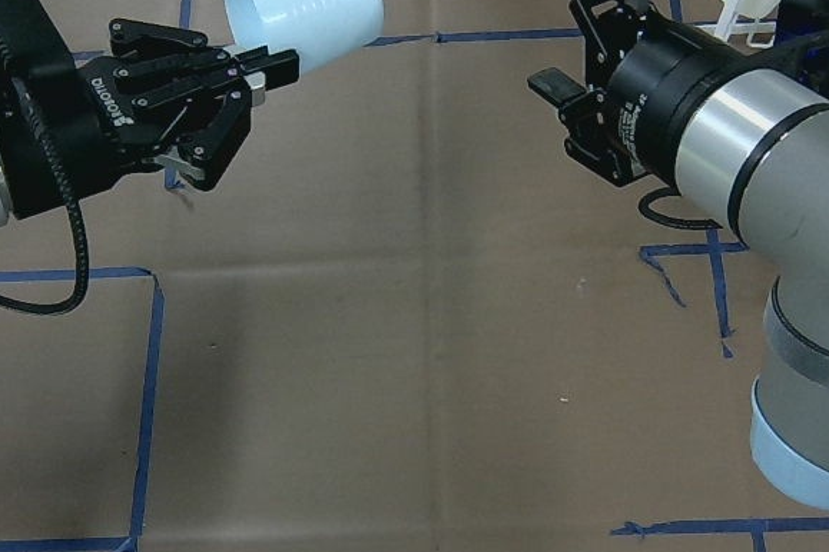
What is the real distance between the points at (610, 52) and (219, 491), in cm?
47.8
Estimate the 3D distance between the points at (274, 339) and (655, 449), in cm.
33.1
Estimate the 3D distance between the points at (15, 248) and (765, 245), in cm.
69.6
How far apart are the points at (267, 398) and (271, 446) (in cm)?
4.1
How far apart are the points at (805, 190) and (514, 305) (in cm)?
45.0
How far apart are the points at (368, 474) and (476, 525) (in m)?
0.095
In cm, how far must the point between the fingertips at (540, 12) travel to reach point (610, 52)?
9.4
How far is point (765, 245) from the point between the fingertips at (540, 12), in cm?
24.0
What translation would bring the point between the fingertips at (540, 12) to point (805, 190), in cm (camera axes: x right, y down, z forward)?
8.7, 12.8, -19.7
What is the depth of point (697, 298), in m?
0.862
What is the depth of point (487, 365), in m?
0.838
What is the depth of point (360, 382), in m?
0.840
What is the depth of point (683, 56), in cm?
49.2
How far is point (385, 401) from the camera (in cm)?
83.4
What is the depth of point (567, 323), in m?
0.855
